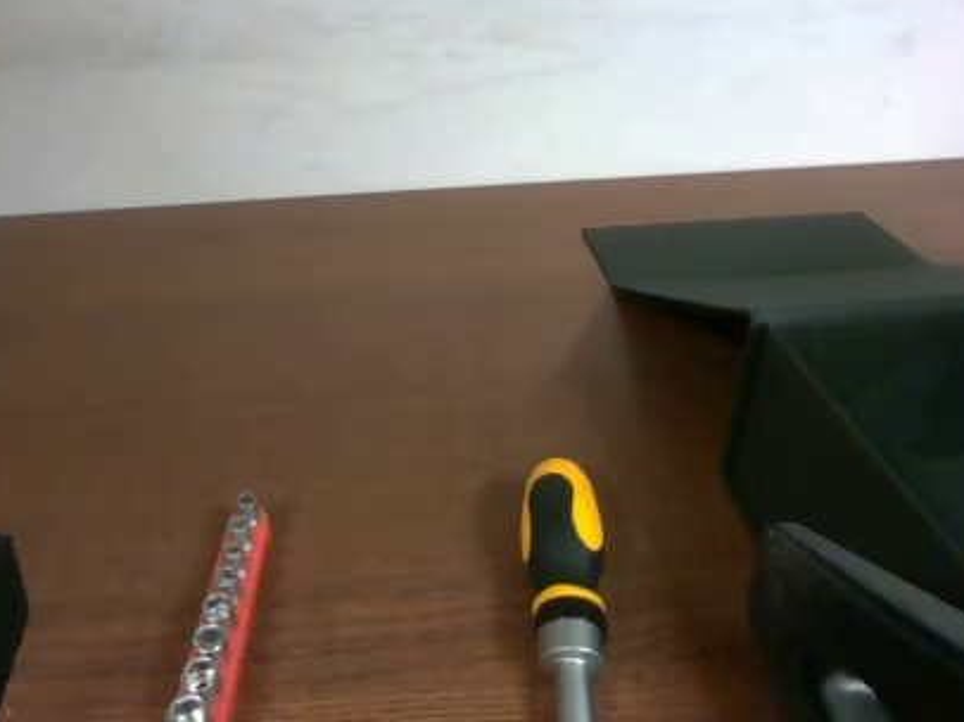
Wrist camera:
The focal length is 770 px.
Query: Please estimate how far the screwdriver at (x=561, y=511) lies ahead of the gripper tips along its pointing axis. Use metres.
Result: 0.152 metres
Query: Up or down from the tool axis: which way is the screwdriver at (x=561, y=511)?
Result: down
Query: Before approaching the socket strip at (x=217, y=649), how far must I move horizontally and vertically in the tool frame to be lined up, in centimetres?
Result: left: 5.7 centimetres and down: 14.4 centimetres
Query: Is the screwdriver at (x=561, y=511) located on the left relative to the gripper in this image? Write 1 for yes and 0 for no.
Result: 0
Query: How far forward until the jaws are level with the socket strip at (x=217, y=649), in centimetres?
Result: 10.5 centimetres
